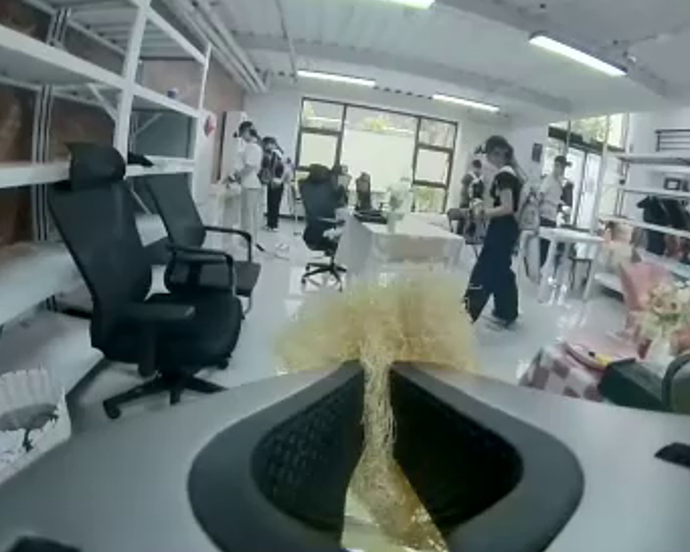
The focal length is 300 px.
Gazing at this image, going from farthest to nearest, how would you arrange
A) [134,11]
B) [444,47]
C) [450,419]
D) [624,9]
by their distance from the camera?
1. [444,47]
2. [624,9]
3. [134,11]
4. [450,419]

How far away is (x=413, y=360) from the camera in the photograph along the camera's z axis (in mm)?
111

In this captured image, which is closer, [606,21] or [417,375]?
[417,375]

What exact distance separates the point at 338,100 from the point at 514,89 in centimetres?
280.4

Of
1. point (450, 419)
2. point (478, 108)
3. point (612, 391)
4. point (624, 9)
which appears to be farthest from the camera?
point (478, 108)

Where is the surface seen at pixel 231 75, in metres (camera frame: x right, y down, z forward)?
(-1.908, -3.136, 4.148)

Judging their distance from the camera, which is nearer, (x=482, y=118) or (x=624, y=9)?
(x=624, y=9)

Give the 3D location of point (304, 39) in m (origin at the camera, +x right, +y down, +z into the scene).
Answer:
(-0.633, -3.241, 3.461)

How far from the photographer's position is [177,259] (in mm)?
1462

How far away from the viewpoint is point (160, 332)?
3.623 ft

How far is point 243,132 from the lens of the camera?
3.27 m

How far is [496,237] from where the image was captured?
221.9 centimetres

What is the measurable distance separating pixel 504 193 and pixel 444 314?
7.879 ft

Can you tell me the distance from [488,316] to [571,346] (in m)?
1.91

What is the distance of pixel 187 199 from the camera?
6.184ft

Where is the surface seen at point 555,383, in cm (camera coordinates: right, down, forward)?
(61.6, 34.7, 80.3)

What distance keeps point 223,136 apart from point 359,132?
85.06 inches

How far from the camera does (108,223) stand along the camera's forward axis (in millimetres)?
1102

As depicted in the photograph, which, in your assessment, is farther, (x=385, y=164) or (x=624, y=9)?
(x=385, y=164)

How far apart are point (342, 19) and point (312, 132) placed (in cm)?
189.7

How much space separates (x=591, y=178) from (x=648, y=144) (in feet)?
3.99

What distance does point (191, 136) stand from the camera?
7.138 feet

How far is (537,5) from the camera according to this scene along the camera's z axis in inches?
69.10
